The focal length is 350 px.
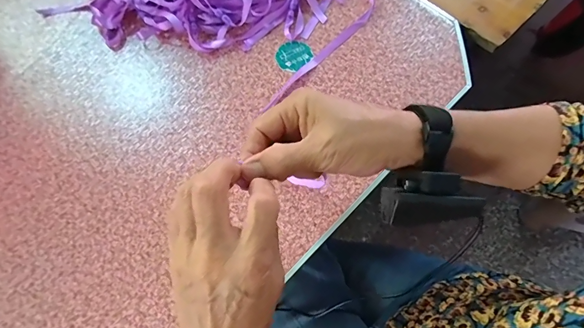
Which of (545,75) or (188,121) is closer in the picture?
(188,121)

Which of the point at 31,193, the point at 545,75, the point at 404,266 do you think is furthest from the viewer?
the point at 545,75

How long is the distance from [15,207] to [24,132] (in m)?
0.090

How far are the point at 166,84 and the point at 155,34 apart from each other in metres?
0.079

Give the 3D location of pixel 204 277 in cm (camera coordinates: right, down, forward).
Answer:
(-5.4, 7.0, 21.4)

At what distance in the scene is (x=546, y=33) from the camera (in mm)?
1131

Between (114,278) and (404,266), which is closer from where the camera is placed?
(114,278)

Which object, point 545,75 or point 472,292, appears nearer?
point 472,292

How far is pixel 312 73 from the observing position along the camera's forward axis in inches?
16.68

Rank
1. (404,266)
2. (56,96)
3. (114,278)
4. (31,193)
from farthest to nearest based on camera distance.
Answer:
(404,266) → (56,96) → (31,193) → (114,278)

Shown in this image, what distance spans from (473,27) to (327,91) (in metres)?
0.205

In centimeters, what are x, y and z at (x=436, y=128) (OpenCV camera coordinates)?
(10.8, -2.7, 25.8)

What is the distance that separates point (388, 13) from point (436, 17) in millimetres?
60

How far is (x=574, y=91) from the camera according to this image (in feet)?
4.271

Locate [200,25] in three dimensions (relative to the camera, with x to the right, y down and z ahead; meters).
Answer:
(-0.116, -0.176, 0.442)

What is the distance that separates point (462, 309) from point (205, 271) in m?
0.270

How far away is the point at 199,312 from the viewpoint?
22.3 centimetres

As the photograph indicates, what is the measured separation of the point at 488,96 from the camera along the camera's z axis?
4.672ft

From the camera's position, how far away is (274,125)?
25.7 centimetres

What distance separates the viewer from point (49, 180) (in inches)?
15.23

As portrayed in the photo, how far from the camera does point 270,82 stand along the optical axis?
423 mm

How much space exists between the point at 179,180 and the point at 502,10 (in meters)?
0.449

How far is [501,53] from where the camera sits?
125.0 cm
